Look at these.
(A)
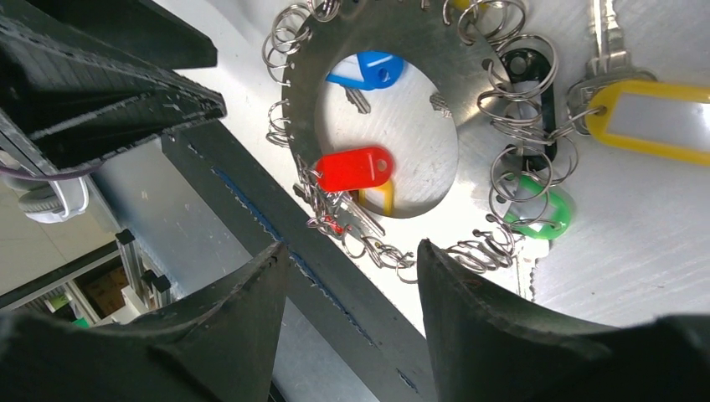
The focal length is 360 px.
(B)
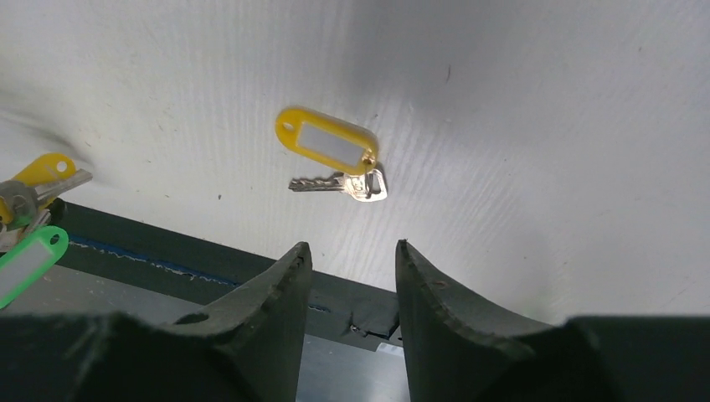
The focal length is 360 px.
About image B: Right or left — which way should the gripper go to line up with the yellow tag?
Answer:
left
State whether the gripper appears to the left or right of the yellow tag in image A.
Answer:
left
